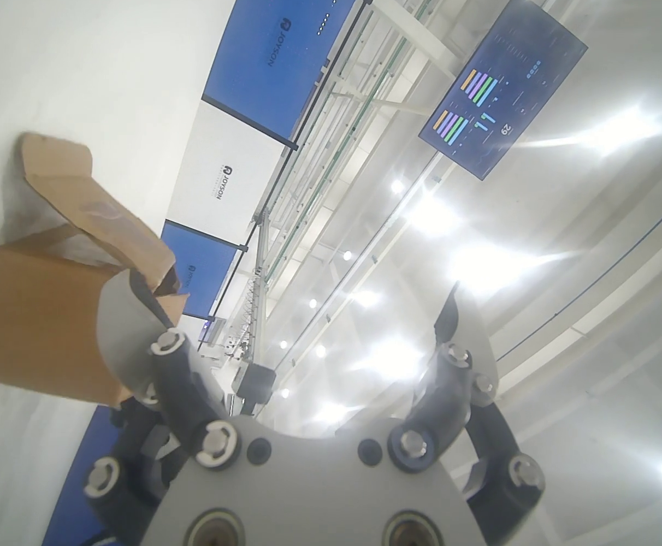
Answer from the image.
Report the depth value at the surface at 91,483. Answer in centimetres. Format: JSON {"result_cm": 6}
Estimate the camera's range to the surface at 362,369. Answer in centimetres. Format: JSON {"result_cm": 565}
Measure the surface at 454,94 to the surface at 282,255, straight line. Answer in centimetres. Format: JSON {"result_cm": 457}
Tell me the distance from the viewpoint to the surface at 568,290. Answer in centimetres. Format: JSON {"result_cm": 384}
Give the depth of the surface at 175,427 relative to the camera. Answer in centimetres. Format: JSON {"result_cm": 7}
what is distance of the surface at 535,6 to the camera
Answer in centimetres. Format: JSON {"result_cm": 231}
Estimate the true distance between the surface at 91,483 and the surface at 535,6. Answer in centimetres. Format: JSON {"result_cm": 406}
